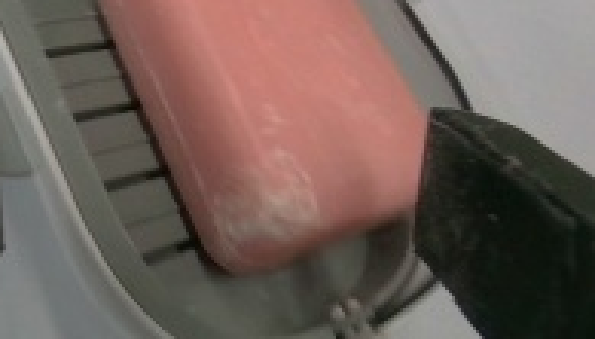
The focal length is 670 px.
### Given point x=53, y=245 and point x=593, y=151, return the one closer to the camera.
point x=53, y=245

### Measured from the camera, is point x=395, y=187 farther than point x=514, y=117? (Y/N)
N

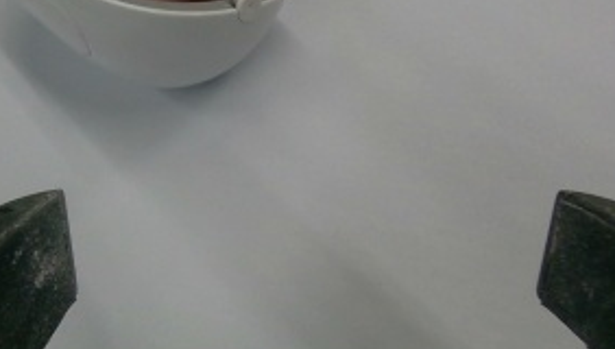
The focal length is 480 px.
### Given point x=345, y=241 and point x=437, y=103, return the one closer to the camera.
point x=345, y=241

